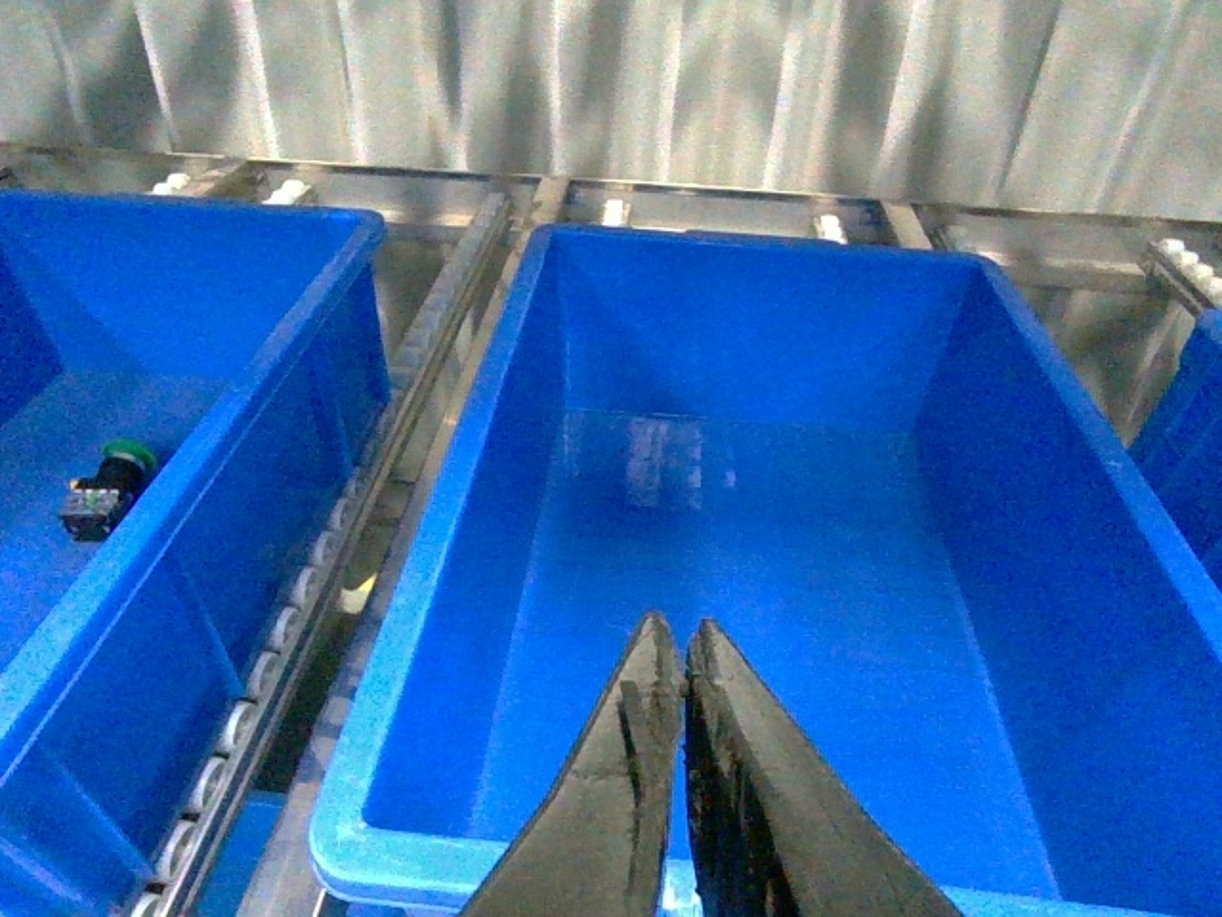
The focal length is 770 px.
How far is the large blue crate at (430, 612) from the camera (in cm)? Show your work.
True size ≈ 35.9 cm
Opposite edges: (403, 569), (1207, 575)
Apparent size = √((1207 − 403)² + (575 − 569)²) = 804 px
Depth = focal length × true size / apparent size = 770 × 35.9 / 804 = 34.4 cm
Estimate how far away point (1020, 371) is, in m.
0.511
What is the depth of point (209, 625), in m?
0.407
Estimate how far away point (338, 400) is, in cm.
55.2
